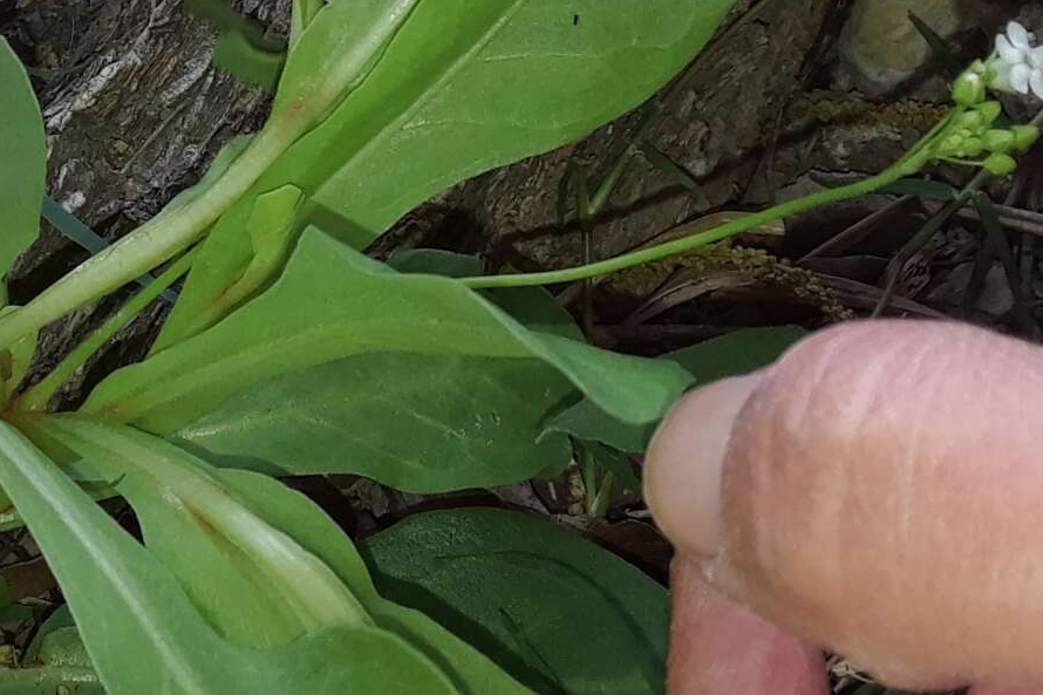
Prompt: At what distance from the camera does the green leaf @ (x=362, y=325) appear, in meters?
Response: approximately 0.352 m

